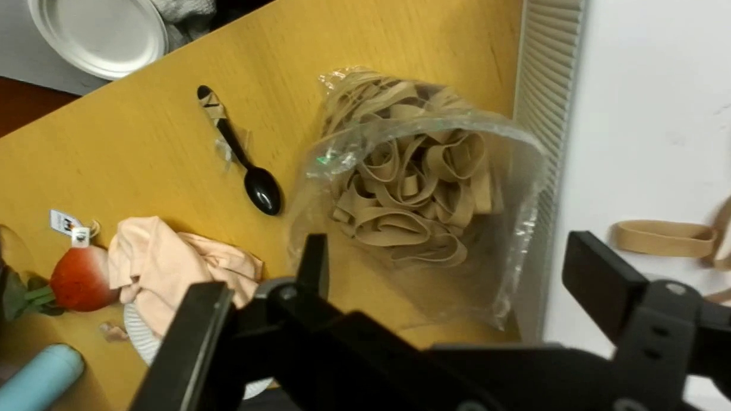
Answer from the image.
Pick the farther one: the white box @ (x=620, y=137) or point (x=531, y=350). The white box @ (x=620, y=137), it's more distant.
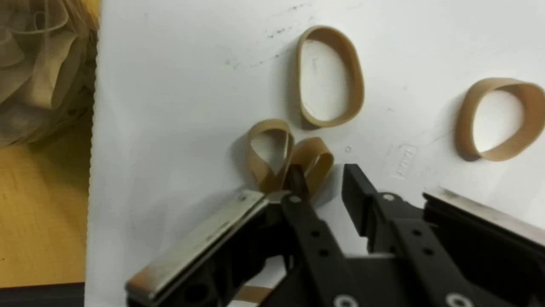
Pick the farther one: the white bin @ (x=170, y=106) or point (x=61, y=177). Point (x=61, y=177), it's more distant.
